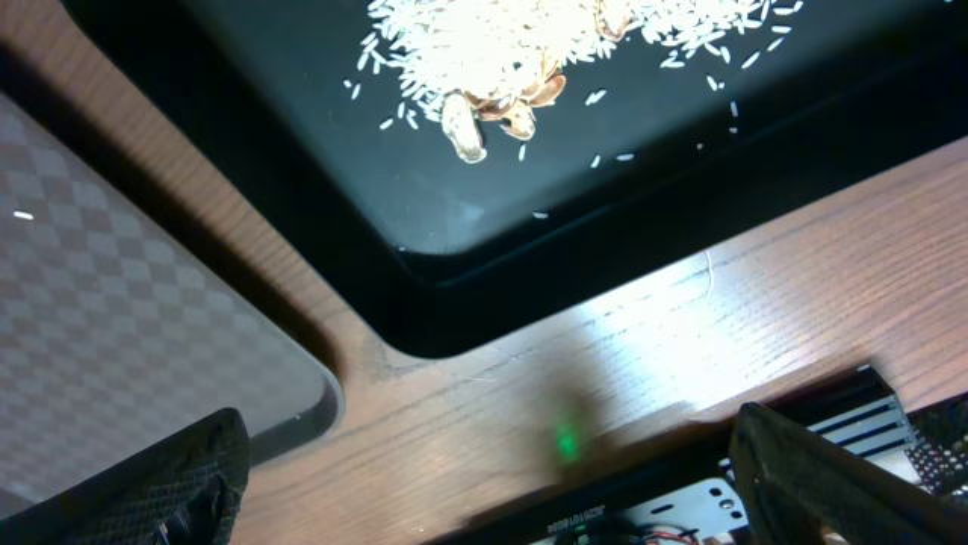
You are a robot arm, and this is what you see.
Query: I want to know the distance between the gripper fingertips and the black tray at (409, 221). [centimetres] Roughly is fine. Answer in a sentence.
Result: The Euclidean distance from the gripper fingertips to the black tray at (409, 221) is 14 centimetres.
